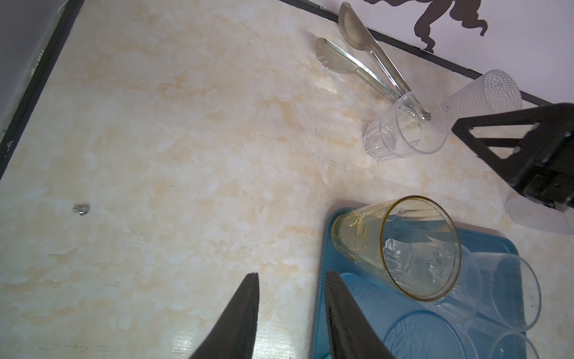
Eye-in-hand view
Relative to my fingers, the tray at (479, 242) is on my right.
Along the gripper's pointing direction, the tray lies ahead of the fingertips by 202 millimetres.
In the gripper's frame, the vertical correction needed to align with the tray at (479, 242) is 177 millimetres down.
